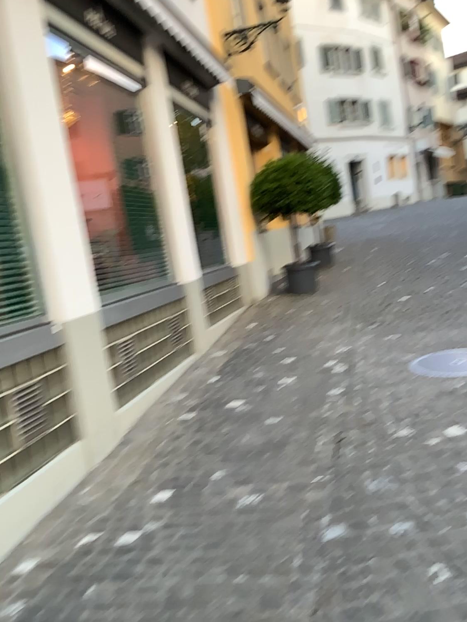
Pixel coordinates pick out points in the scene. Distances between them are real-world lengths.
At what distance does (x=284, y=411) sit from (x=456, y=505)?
5.94ft

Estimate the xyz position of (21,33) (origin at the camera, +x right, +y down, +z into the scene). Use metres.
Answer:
(-1.27, -1.68, 3.98)

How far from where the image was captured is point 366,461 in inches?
141

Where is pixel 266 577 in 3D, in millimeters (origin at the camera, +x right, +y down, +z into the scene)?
(130, 1055, 2641)

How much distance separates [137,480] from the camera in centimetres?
382

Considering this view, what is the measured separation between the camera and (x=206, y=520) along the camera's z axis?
10.5 ft

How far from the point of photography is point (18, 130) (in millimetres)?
3925

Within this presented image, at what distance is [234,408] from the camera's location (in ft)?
15.9

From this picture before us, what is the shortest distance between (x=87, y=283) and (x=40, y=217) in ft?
1.84

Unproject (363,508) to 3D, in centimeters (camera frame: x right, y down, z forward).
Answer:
(60, 92, 307)

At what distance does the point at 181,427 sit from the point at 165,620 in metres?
2.19

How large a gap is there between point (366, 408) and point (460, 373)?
34.0 inches

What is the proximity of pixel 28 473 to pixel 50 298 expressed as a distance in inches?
41.4

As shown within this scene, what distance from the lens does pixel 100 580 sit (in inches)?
111

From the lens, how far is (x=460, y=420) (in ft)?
12.9

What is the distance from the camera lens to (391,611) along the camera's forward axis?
2.30 metres

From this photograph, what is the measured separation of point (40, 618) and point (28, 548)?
607 mm

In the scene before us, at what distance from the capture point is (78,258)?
4248 mm
